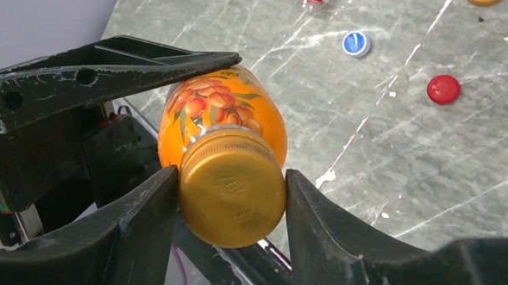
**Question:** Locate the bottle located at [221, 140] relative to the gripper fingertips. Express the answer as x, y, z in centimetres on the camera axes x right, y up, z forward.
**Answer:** (-0.3, 1.4, -1.4)

